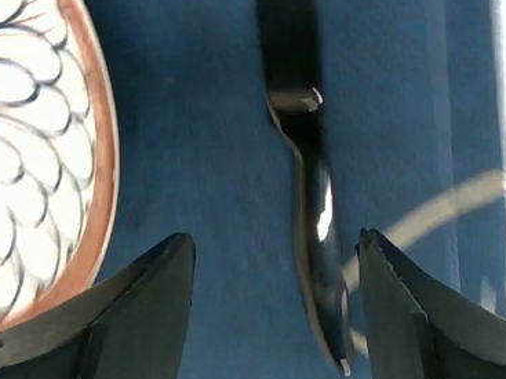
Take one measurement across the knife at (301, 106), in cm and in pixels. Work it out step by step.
True size ≈ 1.8 cm
Edge pixels: (267, 110), (322, 104)
Apparent size = √((322 − 267)² + (110 − 104)²) = 55 px
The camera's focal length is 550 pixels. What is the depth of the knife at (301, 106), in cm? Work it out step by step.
Depth = focal length × true size ÷ apparent size = 550 × 1.8 ÷ 55 = 18.0 cm
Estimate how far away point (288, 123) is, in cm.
18.3
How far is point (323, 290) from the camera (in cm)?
20.4
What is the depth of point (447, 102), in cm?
17.5
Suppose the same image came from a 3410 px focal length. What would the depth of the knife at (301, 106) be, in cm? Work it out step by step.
Depth = focal length × true size ÷ apparent size = 3410 × 1.8 ÷ 55 = 111.6 cm
